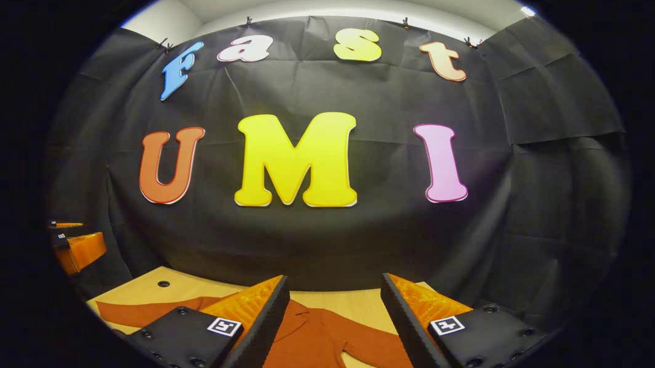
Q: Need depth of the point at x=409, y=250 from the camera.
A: 58.5 centimeters.
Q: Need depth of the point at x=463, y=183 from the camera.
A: 56.9 centimeters.
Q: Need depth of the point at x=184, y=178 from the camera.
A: 52.5 centimeters.
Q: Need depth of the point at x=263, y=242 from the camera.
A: 54.1 centimeters.
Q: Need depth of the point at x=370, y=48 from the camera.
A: 64.4 centimeters.
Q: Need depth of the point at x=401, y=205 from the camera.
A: 55.2 centimeters.
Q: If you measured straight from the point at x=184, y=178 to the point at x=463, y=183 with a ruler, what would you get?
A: 93.2 centimeters.
